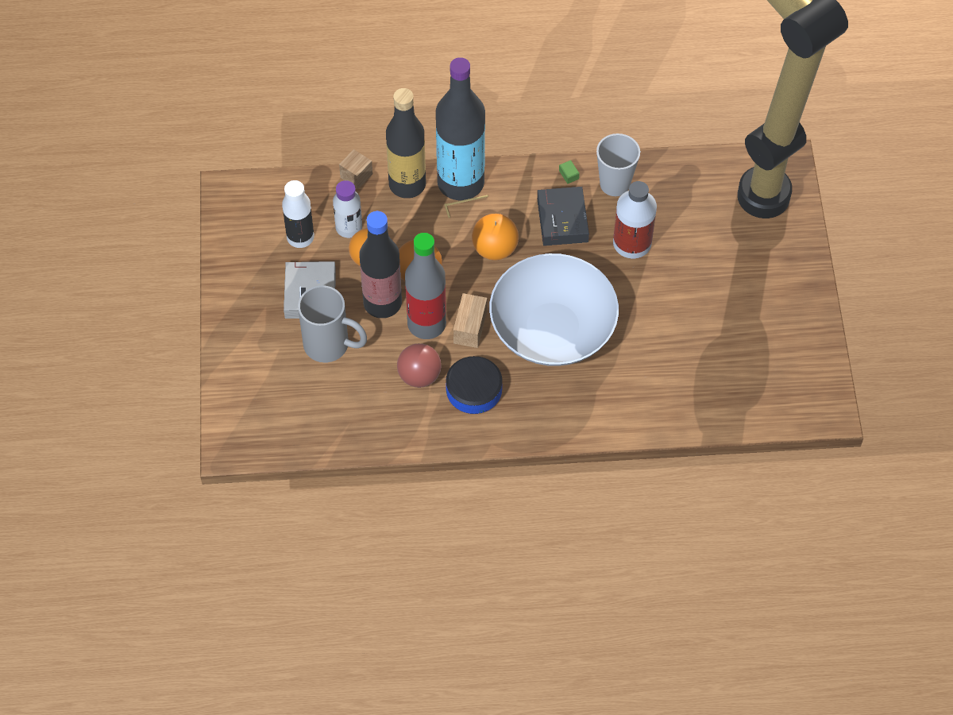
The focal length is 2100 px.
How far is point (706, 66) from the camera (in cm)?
438.7
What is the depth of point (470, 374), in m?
3.162
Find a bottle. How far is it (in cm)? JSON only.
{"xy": [297, 215], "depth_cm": 323.5}
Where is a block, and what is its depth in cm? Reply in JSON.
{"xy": [569, 171], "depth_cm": 336.5}
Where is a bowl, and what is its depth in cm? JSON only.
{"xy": [553, 309], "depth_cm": 325.5}
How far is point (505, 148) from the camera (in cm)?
428.1
